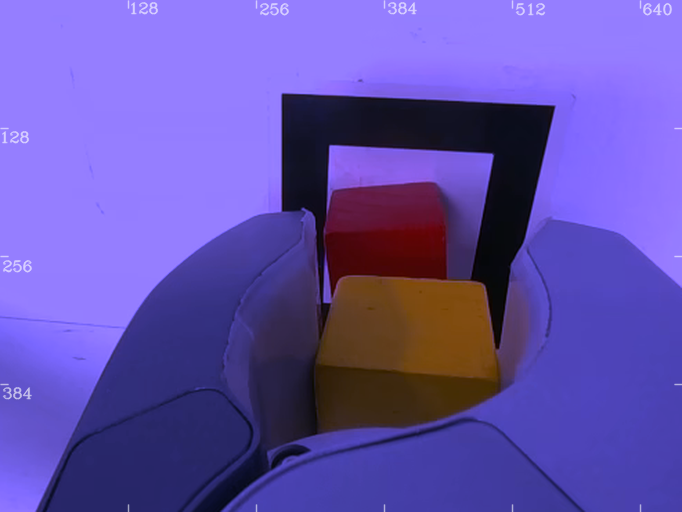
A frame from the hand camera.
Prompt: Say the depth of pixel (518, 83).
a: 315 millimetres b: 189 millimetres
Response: b

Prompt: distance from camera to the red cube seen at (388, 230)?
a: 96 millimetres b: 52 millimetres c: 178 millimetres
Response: c

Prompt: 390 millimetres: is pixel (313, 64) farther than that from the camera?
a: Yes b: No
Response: b

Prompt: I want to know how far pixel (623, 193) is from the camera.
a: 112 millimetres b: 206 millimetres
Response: b

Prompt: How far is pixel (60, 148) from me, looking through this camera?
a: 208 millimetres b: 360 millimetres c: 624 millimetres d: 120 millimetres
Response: a

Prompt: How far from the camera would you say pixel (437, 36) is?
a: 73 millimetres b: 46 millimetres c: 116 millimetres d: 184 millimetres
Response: d

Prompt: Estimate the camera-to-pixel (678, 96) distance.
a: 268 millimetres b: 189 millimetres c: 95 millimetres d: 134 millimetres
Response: b

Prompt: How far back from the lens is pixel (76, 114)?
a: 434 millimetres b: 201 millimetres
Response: b

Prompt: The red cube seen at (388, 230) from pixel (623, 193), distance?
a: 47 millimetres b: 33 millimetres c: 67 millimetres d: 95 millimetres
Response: d

